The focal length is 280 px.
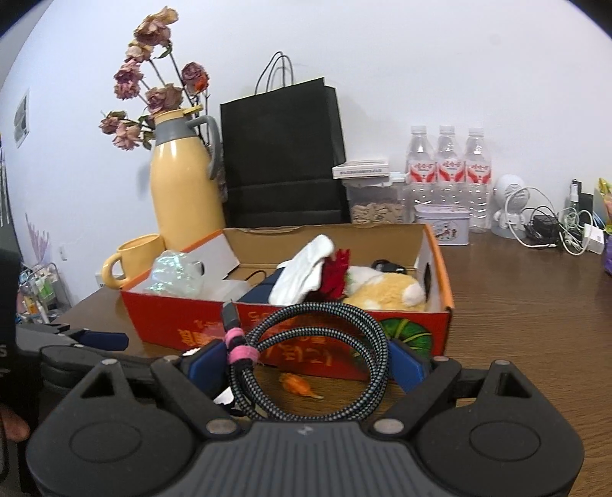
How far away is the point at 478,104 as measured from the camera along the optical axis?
450mm

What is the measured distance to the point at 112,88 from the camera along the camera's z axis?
68.2 centimetres

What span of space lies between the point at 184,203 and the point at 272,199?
0.18 m

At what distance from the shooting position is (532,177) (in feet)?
1.54

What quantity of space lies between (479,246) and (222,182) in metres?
0.56

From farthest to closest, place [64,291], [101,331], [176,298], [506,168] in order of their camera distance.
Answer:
[64,291], [506,168], [101,331], [176,298]

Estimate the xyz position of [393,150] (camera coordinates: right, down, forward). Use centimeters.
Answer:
(19.1, -27.5, 56.3)

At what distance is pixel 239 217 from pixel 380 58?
1.604 ft

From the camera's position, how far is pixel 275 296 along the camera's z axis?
0.837 ft

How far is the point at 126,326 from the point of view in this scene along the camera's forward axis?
338 millimetres

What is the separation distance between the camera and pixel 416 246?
0.38m

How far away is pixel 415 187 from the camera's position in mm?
533

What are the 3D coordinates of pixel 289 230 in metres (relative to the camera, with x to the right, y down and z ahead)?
(-0.026, -0.068, 0.425)

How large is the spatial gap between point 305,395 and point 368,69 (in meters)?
0.63

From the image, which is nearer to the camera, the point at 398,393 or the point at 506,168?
the point at 398,393

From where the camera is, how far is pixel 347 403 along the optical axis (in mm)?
198

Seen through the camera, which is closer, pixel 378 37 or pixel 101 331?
pixel 101 331

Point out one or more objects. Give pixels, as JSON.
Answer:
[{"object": "coiled cable", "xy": [314, 356]}, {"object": "red box", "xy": [245, 325]}]
